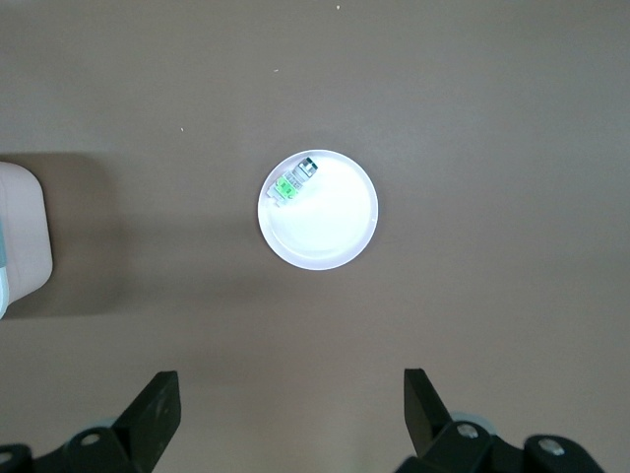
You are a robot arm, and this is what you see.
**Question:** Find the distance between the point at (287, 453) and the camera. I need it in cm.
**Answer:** approx. 66.5 cm

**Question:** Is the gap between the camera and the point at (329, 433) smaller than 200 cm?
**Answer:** yes

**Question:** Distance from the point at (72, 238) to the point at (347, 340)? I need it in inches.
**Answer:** approx. 18.6 in

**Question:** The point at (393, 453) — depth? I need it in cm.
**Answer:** approx. 67.2 cm

